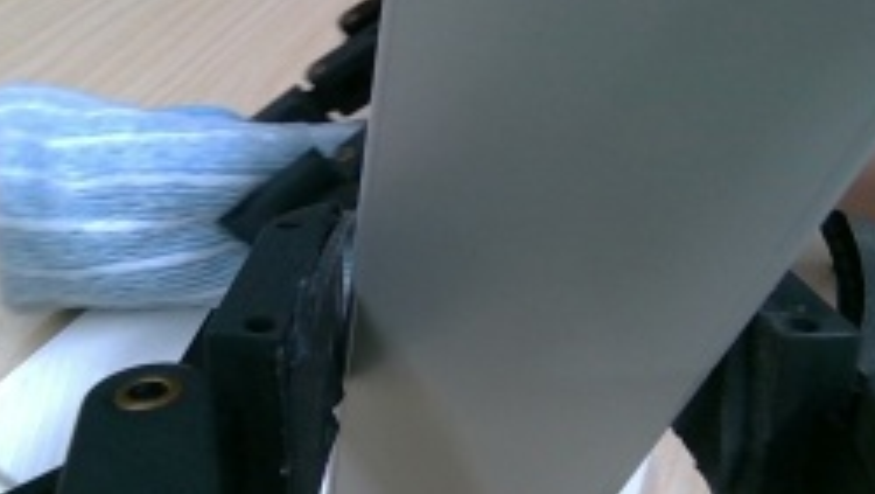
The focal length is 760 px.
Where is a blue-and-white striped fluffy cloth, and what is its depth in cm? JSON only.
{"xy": [120, 176], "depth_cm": 21.7}
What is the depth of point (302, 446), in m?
0.082
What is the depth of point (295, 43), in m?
0.385
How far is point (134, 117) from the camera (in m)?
0.229
